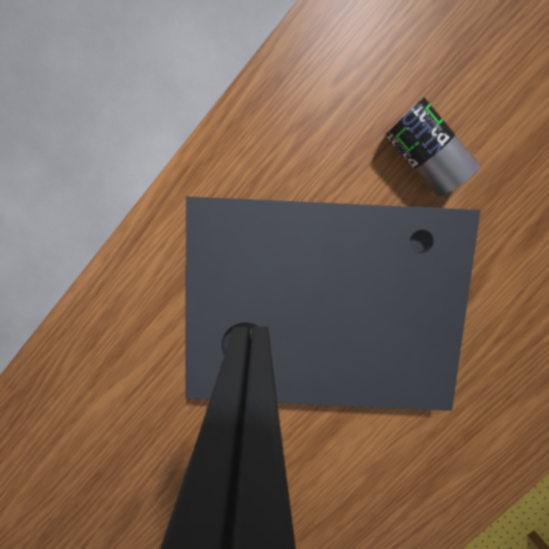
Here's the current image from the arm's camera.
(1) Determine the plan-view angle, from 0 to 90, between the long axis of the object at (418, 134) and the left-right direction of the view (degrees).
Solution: 46
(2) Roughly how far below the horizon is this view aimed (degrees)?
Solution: 83
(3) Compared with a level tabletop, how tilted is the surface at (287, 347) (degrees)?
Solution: 0
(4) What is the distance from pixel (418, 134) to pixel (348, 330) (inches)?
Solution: 5
